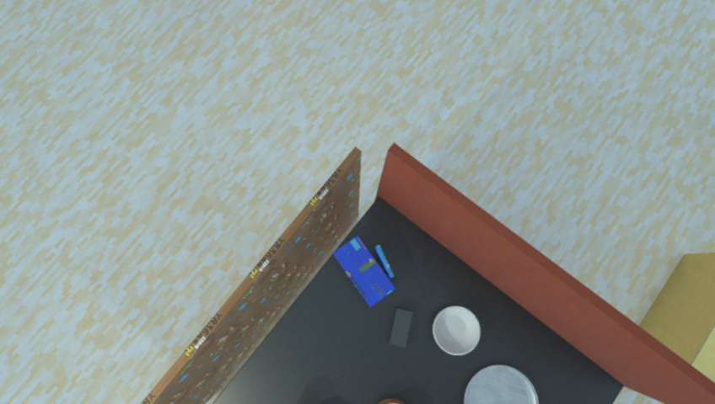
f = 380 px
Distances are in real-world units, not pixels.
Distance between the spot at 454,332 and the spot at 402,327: 15cm
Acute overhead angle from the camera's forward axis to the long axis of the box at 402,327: 13°
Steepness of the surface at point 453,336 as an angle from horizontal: 0°
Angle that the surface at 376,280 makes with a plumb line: 90°
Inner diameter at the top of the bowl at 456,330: 12cm
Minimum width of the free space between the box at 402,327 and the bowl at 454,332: 6cm
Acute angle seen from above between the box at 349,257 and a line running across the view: 54°
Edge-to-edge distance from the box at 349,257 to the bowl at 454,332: 14cm
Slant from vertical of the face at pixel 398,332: 90°
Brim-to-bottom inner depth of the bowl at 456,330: 3cm
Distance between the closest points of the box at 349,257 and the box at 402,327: 5cm
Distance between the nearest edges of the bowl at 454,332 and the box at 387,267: 16cm
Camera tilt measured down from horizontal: 79°
